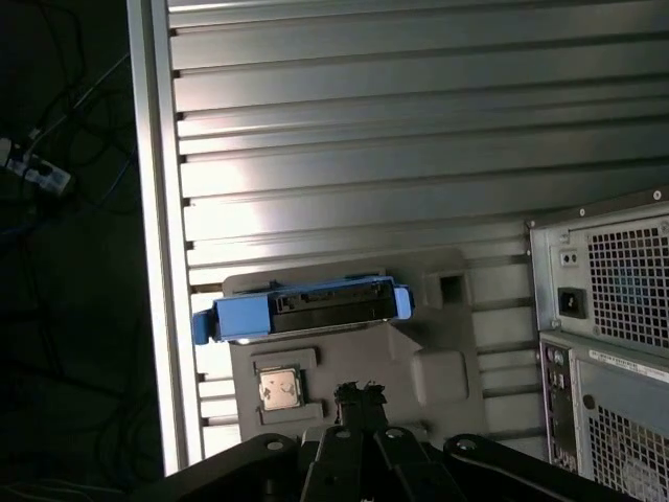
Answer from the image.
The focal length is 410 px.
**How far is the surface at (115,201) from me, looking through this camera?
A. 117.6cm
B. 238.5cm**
A

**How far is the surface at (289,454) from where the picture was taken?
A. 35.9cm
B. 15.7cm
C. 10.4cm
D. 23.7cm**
C

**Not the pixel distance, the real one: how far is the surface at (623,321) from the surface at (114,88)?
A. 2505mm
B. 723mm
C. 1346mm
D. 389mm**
C

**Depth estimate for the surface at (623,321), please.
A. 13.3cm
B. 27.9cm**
B

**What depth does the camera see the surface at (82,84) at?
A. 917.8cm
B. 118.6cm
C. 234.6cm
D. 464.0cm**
B

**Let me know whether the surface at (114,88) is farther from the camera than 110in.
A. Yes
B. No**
B

